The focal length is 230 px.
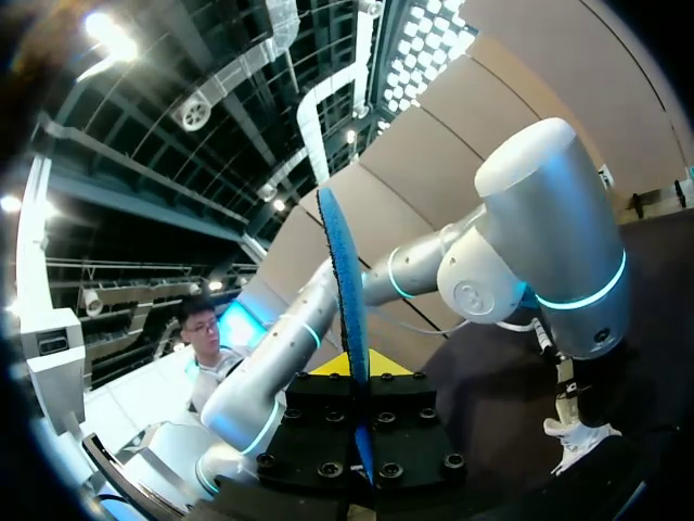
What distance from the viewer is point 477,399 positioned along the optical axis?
51.7 centimetres

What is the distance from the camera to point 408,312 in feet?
5.49

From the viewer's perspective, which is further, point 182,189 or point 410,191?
point 182,189

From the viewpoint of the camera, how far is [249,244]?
25.000 feet

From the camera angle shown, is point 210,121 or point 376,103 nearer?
point 210,121

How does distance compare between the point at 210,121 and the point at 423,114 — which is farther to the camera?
the point at 210,121

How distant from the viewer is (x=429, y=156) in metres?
1.78

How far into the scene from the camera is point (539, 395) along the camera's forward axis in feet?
1.15

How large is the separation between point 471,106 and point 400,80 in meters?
4.95

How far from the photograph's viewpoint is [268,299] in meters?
1.93

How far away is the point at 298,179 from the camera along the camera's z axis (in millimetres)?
8010

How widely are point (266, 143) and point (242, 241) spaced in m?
3.53

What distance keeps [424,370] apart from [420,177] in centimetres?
158.2

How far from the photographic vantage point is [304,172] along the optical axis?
26.063 ft

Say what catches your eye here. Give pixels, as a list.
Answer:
- insole [345,294]

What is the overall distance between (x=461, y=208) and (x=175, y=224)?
6824mm

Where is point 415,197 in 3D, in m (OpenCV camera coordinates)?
(0.472, -0.615, 1.905)

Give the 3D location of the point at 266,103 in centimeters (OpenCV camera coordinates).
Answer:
(-270.0, -460.0, 480.5)
